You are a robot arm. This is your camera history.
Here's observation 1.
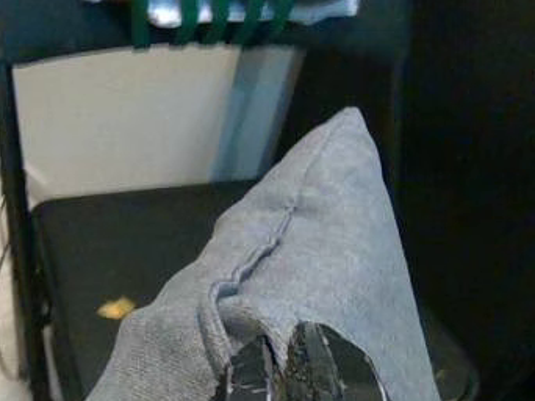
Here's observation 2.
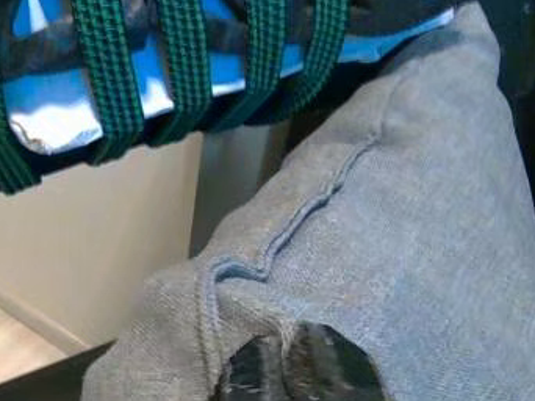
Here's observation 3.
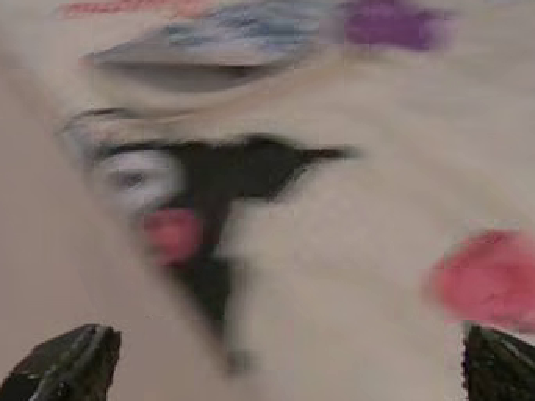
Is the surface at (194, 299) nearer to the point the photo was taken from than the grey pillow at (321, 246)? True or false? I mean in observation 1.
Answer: true
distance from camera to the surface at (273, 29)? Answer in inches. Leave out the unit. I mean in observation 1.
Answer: 24.6
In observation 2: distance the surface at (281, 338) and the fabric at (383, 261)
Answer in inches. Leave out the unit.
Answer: 2.1
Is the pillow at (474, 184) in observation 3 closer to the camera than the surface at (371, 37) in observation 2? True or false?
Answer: false
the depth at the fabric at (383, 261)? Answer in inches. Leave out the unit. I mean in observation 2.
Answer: 6.0
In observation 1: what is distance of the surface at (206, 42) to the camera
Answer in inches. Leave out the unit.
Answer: 24.4
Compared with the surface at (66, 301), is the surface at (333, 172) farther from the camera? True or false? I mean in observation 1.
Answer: false
